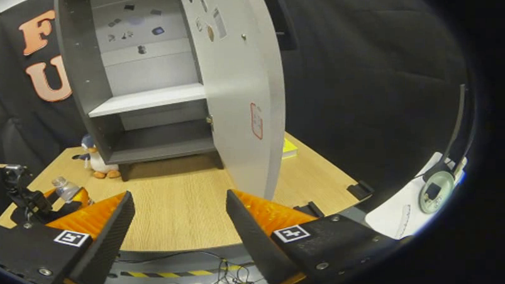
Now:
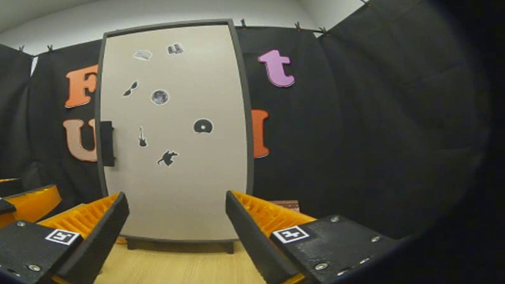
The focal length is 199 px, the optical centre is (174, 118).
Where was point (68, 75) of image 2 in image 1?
[20, 27]
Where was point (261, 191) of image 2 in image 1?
hidden
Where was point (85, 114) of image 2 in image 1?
[45, 56]
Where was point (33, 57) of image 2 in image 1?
out of view
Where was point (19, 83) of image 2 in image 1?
out of view
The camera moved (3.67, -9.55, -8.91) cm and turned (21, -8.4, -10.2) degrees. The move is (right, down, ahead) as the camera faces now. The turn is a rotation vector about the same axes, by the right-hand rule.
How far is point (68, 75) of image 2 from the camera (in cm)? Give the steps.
In image 1: (20, 27)
Lens distortion: too large to triangulate
Depth by eye: about 135.1 cm
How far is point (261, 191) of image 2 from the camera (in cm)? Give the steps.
In image 1: hidden, so can't triangulate
Depth by eye: about 111.6 cm
